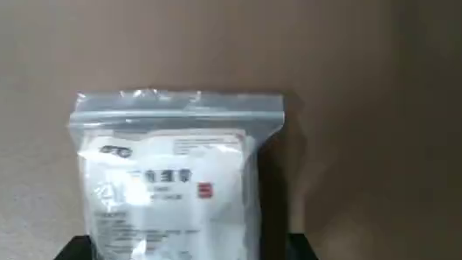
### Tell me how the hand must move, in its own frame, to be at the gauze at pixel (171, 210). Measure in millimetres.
left: 6, then up: 23, then back: 24

